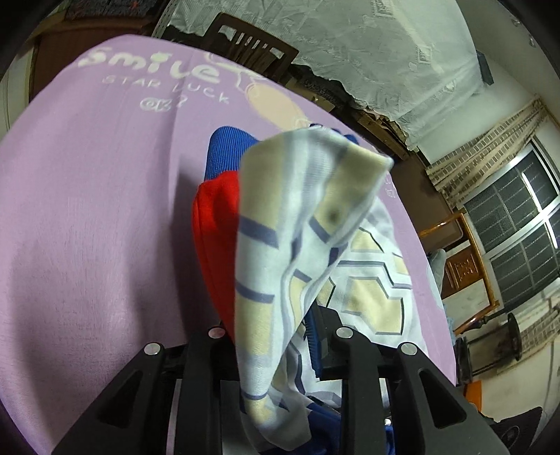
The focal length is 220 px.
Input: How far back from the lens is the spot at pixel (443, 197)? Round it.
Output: 130cm, roughly.
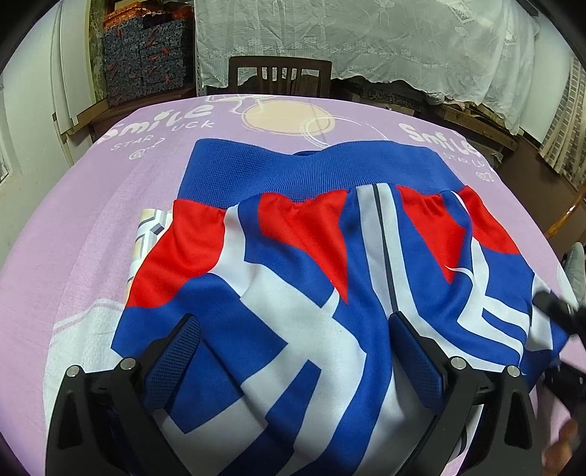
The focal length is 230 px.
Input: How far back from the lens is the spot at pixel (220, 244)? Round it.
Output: 12cm, roughly.
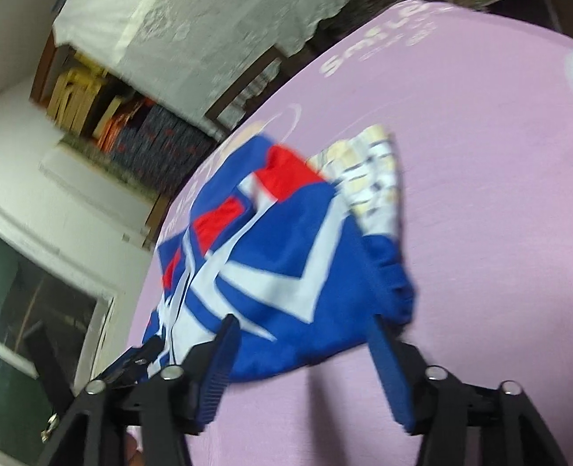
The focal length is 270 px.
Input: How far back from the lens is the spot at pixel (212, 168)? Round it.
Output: 62cm, roughly.
